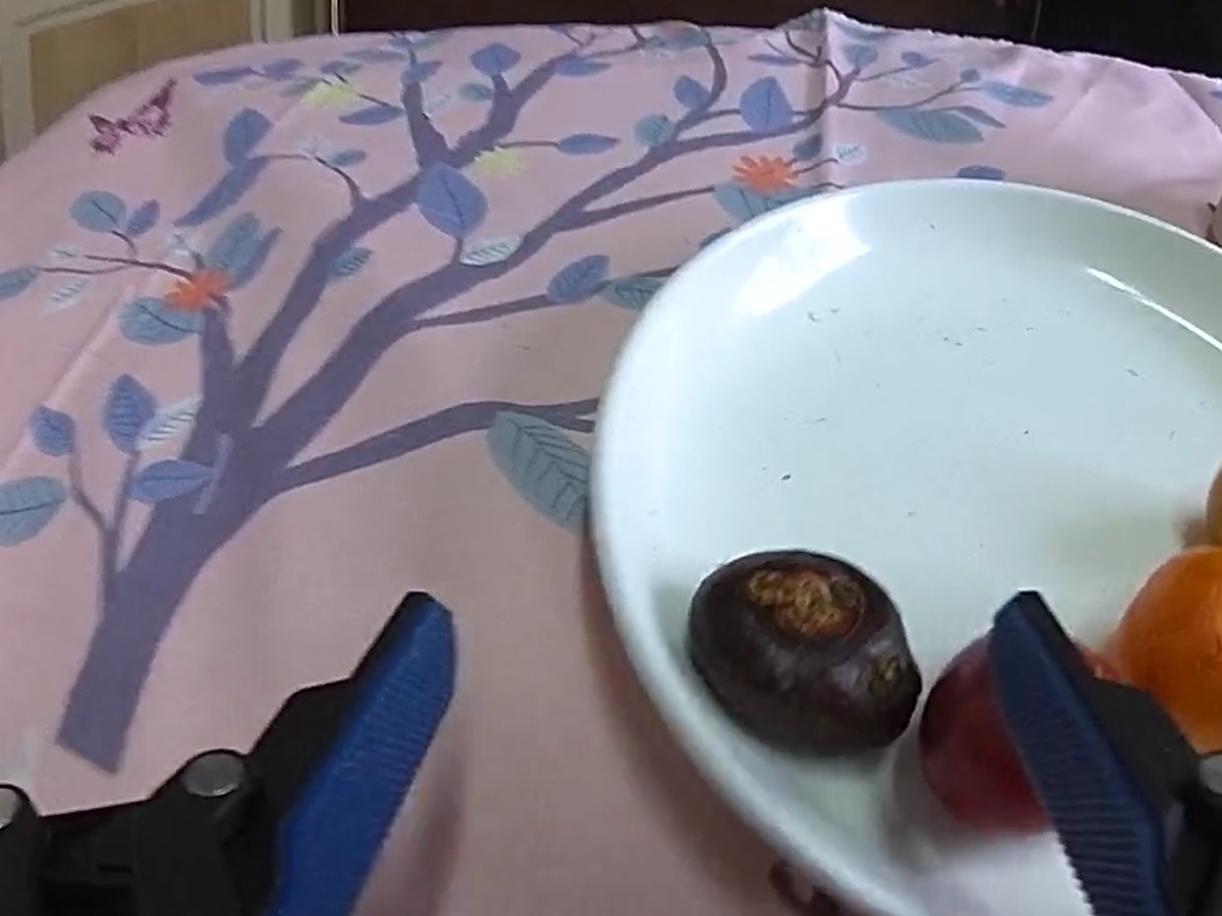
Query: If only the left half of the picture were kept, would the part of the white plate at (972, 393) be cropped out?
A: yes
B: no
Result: A: yes
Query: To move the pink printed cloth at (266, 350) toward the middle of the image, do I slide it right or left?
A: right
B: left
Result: A: right
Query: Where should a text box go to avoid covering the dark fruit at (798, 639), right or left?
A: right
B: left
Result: B: left
